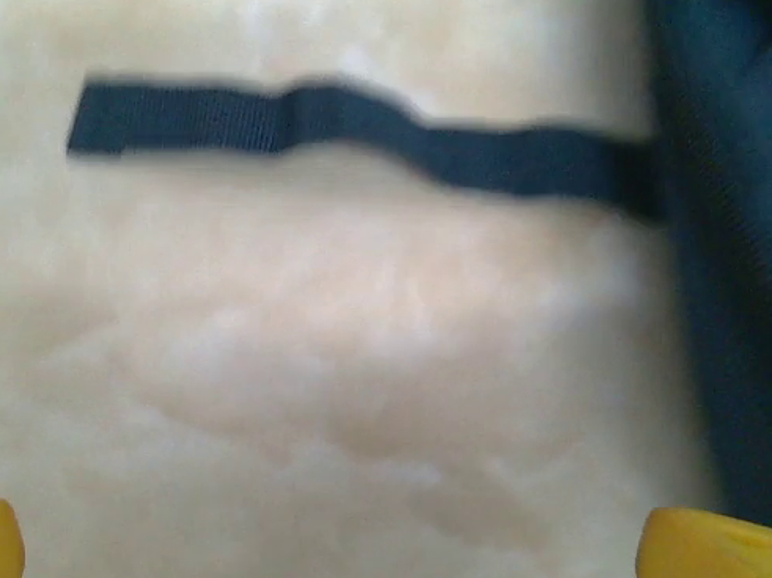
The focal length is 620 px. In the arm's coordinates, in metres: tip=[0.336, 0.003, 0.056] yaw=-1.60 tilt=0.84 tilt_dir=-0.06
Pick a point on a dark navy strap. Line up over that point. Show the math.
Dark navy strap: pixel (351, 134)
Spot straight below the gripper: (322, 544)
Error right in the image ≈ 0.007 m
Error up in the image ≈ 0.100 m
Image right, in the arm's axes = (cos(yaw), sin(yaw)) = (cos(-1.60), sin(-1.60)) = (-0.029, -1.000)
Image up, in the arm's axes = (-sin(yaw), cos(yaw)) = (1.000, -0.029)
Move = error right · image right + error up · image up = 0.007 · (-0.029, -1.000) + 0.100 · (1.000, -0.029) = (0.100, -0.010) m
Target = tip + move = (0.336, 0.003) + (0.100, -0.010) = (0.436, -0.007) m
Distance to move = √(0.100² + (-0.010)²) = 0.100 m
Lined up before the move (within 0.02 m)? 0.100 ≥ 0.02, so no
